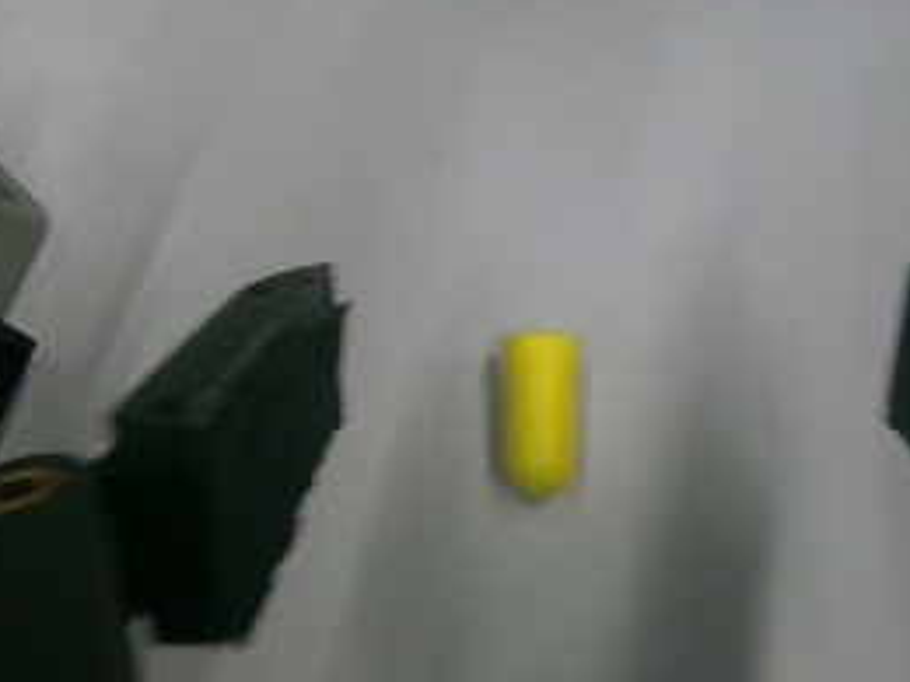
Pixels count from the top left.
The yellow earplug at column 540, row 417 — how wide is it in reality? 0.011 m
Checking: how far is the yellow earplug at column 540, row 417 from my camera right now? 0.118 m
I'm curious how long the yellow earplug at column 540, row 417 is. 0.026 m
